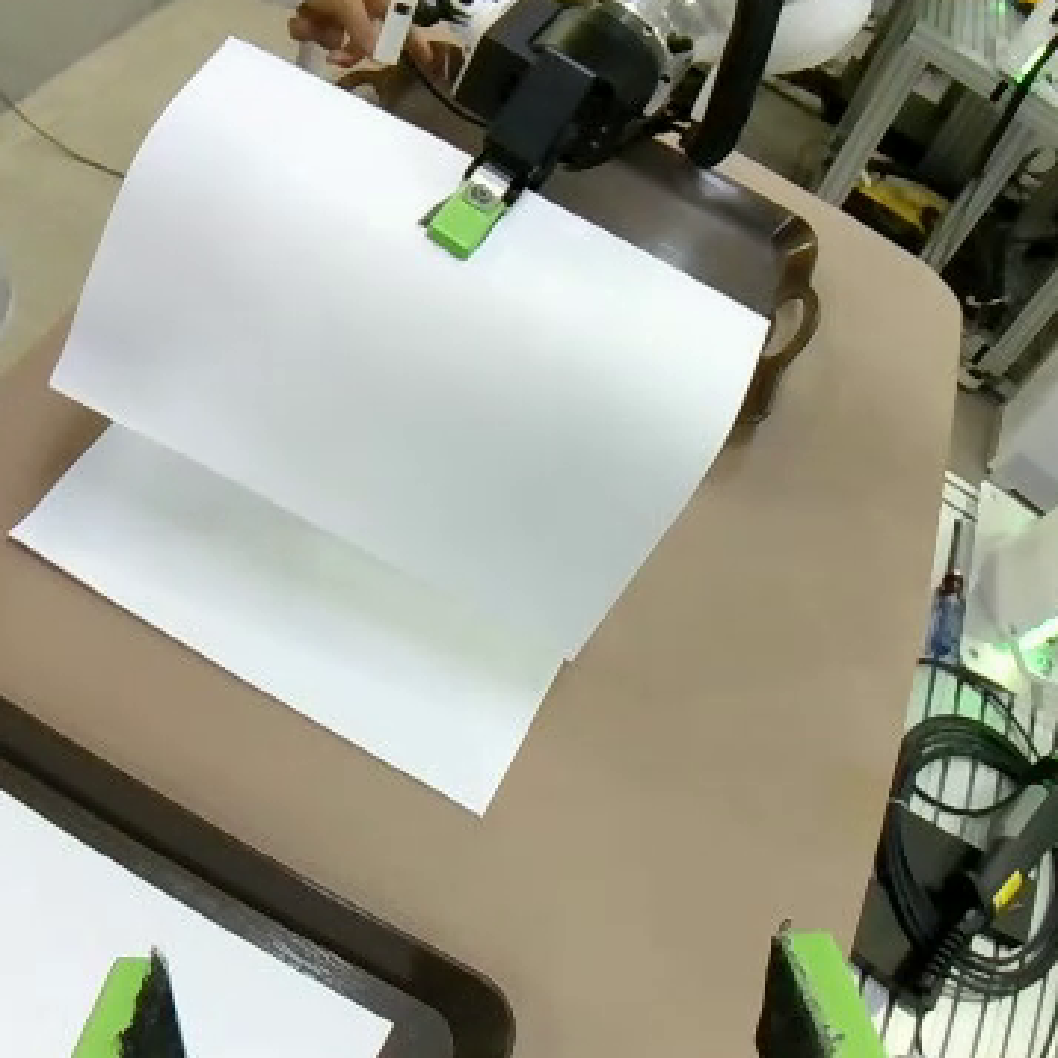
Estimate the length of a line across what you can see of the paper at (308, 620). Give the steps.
Actual span ≈ 29.5 cm
Edges: (58, 486), (524, 735)
Span in pixels = √((524 − 58)² + (735 − 486)²) = 528 px
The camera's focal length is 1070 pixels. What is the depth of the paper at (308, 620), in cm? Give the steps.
Distance = focal length × actual span ÷ span in pixels = 1070 × 29.5 ÷ 528 = 59.8 cm
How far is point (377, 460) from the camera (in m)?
0.490
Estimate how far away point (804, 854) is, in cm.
58.2
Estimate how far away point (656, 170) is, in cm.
84.6
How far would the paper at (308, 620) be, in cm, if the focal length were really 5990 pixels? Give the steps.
Distance = focal length × actual span ÷ span in pixels = 5990 × 29.5 ÷ 528 = 334.7 cm
